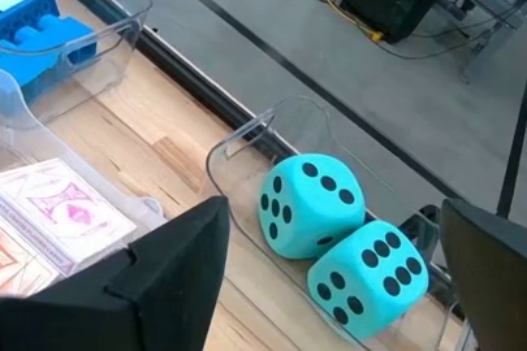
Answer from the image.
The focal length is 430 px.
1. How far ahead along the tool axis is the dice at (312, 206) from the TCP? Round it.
10 inches
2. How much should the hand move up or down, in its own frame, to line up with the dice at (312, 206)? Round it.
5 inches down
